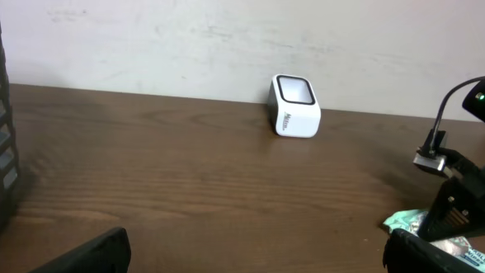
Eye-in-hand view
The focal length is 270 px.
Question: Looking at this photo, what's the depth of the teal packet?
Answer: 0.358 metres

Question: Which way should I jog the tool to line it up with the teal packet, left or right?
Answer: right

